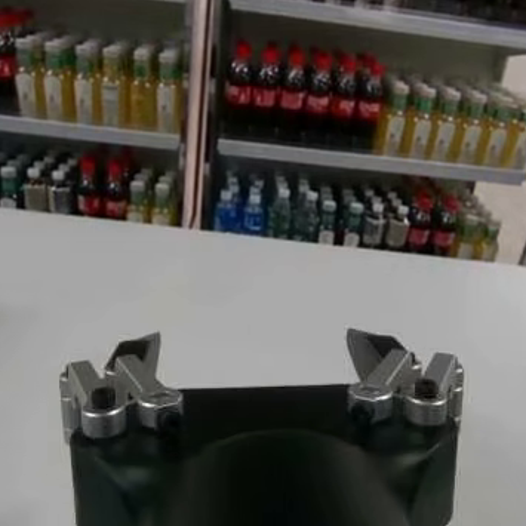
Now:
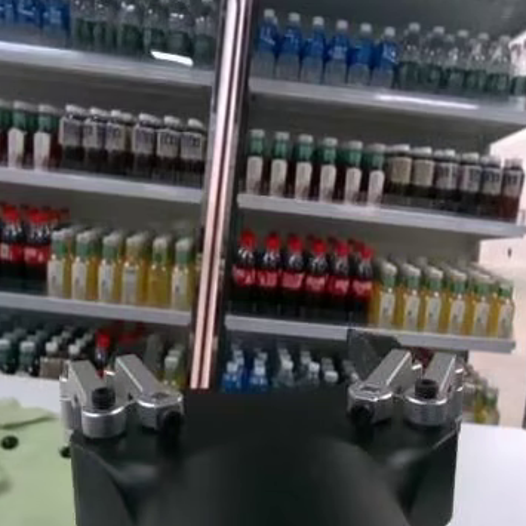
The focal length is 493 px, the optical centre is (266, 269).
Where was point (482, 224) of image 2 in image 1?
[514, 35]
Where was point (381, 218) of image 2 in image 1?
[397, 26]
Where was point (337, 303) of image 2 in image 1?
[340, 126]
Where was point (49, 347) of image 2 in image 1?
[31, 173]
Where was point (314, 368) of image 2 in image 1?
[312, 197]
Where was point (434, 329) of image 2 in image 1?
[443, 158]
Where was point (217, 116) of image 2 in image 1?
out of view
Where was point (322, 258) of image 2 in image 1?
[326, 74]
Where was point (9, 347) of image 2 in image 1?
out of view
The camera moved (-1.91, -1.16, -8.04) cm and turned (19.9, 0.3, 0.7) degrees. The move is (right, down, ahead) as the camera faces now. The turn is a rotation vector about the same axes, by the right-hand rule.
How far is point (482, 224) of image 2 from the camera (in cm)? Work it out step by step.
Match in image 1: (514, 35)
Lens distortion: small
Without the rotation = (514, 35) rotated by (-19.9, -0.3, -0.7) degrees = (486, 219)
Disparity in y = 219 - 224 = -5 px, too small to triangulate
Depth ≈ 146.1 cm
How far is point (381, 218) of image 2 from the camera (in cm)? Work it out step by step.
Match in image 1: (397, 26)
Lens distortion: small
Without the rotation = (397, 26) rotated by (-19.9, -0.3, -0.7) degrees = (380, 213)
Disparity in y = 213 - 218 = -5 px, too small to triangulate
Depth ≈ 144.5 cm
